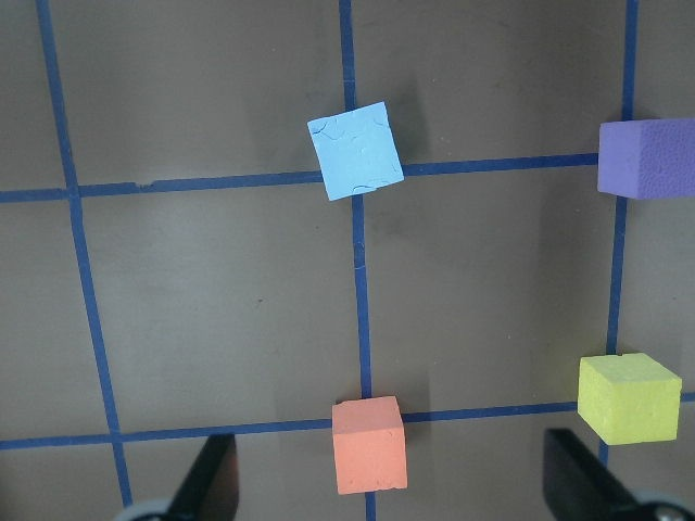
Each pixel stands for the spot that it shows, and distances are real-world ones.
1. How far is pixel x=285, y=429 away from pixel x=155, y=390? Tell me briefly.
It's about 0.129 m.
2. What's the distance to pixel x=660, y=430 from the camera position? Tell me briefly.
It's about 0.436 m away.
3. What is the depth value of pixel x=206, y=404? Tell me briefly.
The camera is 0.485 m from pixel x=206, y=404.
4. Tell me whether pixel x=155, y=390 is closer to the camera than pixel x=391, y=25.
No
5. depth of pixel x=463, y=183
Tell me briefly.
The camera is 0.446 m from pixel x=463, y=183.
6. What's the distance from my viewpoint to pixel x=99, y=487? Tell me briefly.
Somewhere near 0.503 m.
